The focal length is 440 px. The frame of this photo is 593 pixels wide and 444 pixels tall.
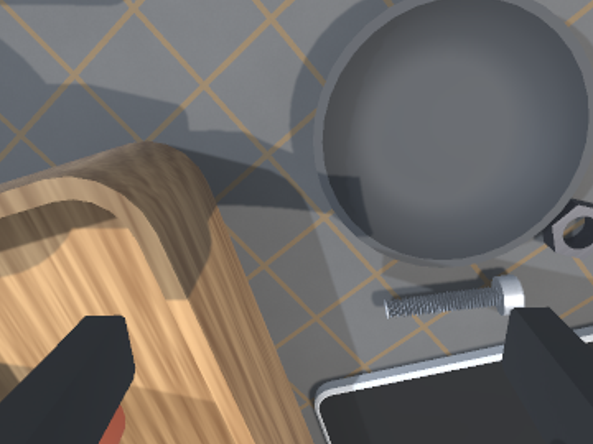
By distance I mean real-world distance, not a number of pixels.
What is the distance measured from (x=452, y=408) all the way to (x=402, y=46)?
0.15 m

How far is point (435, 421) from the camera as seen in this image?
0.626ft

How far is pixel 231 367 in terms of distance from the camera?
14.5 cm

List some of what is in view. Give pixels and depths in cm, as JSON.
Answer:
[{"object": "bowl", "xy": [455, 125], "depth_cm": 14.9}, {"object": "bolt", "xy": [499, 296], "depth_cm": 16.3}, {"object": "nut", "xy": [585, 235], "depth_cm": 15.9}, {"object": "phone", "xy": [457, 416], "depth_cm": 18.9}, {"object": "bin", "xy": [94, 265], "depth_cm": 18.3}]

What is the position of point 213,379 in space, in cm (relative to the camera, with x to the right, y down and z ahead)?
(-2.6, 4.9, 13.8)

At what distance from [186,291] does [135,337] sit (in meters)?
0.08

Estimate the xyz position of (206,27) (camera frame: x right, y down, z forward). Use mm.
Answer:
(-30, -65, 150)

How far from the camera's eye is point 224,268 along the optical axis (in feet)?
0.53

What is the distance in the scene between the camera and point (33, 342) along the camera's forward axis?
0.20 metres

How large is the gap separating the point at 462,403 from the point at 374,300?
2.39 inches

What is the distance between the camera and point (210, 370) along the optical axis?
137mm

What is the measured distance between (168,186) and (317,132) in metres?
0.05

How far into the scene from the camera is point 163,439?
21.4 centimetres

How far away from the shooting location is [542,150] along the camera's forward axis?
14.5cm

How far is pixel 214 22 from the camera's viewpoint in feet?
0.49
